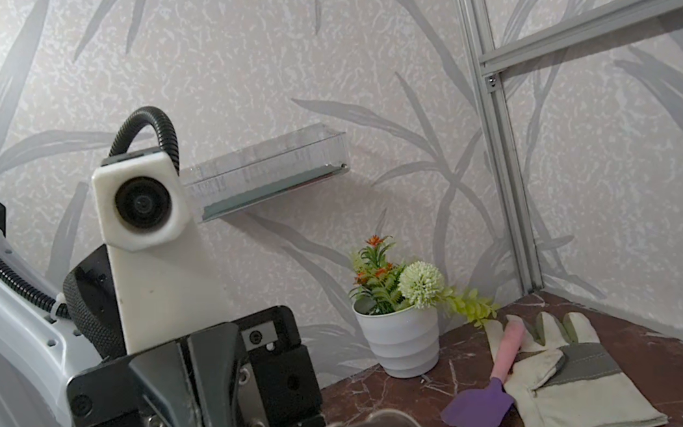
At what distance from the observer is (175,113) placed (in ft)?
2.322

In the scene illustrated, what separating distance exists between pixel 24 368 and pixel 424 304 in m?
0.493

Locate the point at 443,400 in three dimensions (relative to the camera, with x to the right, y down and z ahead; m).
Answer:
(0.139, 0.249, 0.622)

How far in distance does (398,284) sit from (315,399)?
490 mm

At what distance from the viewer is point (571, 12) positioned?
67.2 cm

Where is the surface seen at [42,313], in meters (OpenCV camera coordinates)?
(-0.224, 0.070, 0.297)

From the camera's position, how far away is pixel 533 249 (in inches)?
34.80

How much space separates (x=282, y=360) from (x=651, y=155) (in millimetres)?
615

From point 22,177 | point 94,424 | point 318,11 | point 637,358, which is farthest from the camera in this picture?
point 318,11

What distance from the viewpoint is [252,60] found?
73.8 cm

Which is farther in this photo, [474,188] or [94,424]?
[474,188]

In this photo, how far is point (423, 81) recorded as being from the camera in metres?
0.829

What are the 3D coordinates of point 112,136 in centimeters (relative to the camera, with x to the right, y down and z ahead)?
(-37.3, -11.6, 68.1)

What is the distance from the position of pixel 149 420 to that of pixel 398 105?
28.77 inches

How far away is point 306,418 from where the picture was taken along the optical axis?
0.189m

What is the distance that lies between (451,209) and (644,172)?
0.295 metres

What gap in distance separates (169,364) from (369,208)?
2.230ft

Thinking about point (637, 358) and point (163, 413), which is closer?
point (163, 413)

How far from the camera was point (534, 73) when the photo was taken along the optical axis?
30.09 inches

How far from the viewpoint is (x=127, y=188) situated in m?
0.161

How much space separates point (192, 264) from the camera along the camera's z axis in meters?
0.180

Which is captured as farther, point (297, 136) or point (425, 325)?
point (297, 136)

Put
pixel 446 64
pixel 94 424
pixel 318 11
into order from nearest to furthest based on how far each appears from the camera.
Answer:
pixel 94 424, pixel 318 11, pixel 446 64
